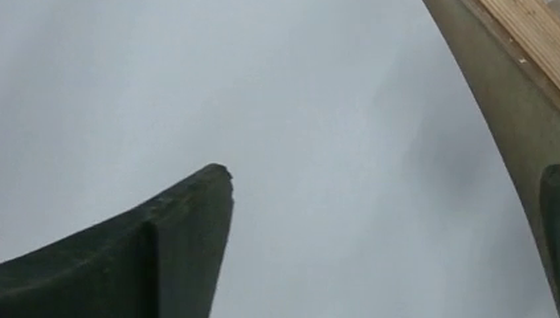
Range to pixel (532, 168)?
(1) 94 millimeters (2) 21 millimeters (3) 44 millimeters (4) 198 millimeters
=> 4
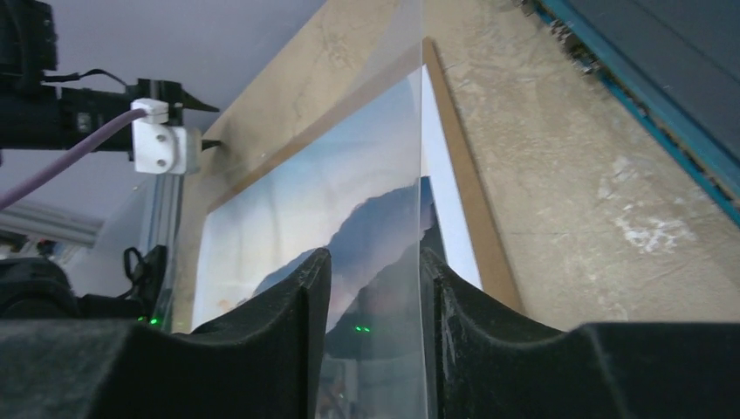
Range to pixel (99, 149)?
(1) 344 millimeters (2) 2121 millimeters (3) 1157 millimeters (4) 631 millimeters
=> 1
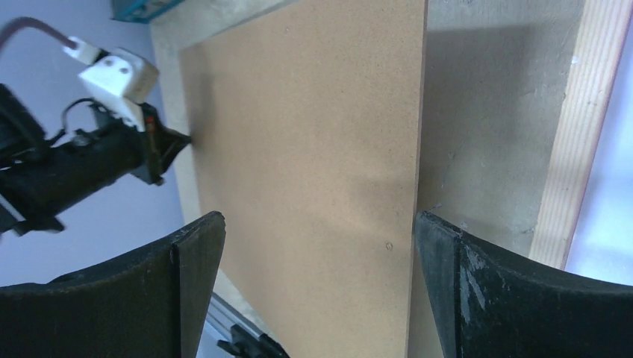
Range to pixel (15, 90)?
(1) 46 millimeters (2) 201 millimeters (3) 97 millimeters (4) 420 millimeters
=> 4
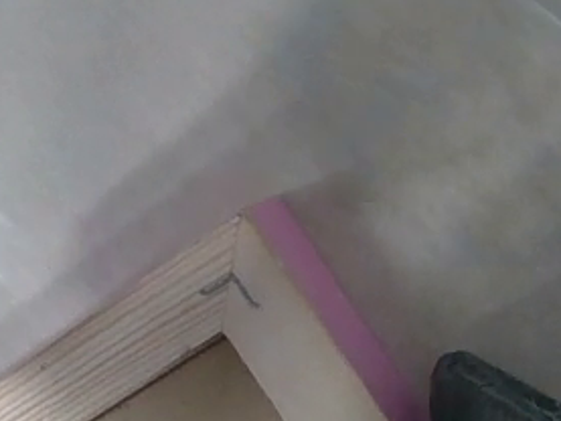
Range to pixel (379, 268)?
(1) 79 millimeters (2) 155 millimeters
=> 2
